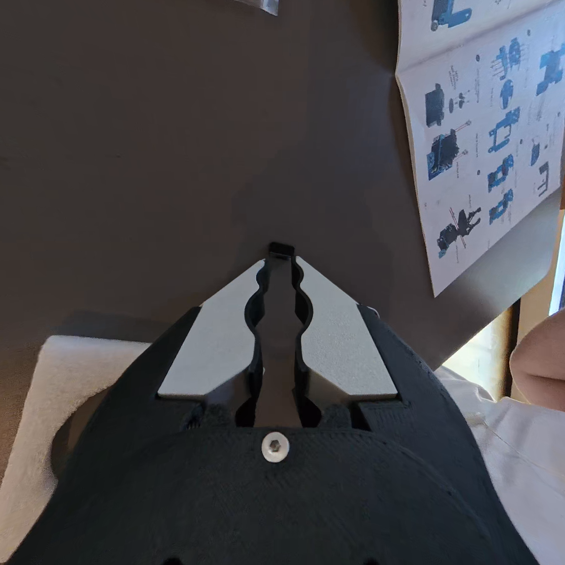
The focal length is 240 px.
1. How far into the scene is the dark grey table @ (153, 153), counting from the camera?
Around 12.0 cm.
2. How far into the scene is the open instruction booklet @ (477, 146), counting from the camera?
Around 23.4 cm.
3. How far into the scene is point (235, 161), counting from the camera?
Around 13.9 cm.
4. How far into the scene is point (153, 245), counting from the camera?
Around 12.9 cm.
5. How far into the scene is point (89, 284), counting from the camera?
Around 12.1 cm.
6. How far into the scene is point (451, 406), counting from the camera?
Around 6.1 cm.
